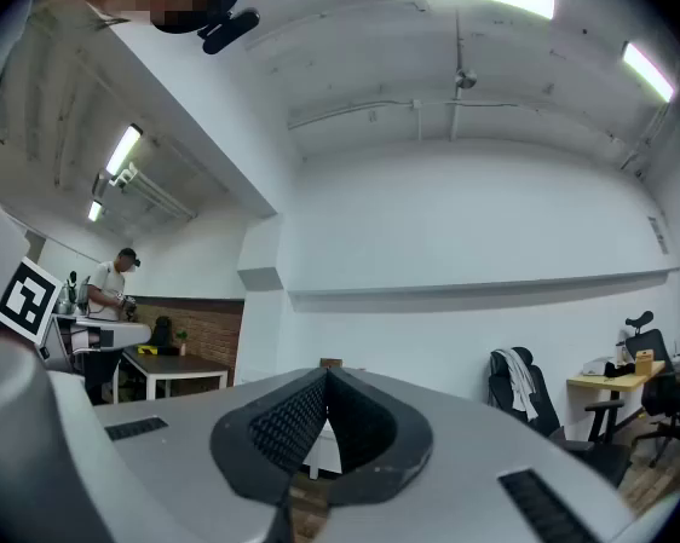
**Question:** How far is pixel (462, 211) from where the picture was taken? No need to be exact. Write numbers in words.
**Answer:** one hundred twenty-five centimetres

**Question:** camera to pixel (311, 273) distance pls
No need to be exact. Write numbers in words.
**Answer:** one hundred thirty-nine centimetres

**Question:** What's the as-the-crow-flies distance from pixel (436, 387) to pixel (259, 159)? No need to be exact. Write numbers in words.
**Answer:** two hundred twelve centimetres

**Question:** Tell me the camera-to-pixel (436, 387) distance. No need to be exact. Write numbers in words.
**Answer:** one hundred two centimetres

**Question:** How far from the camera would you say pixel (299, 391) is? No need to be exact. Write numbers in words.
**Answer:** eight centimetres

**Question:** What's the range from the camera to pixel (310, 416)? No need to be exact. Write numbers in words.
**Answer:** eight centimetres

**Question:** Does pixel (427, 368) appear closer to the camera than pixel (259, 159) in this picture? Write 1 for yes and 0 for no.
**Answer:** 1

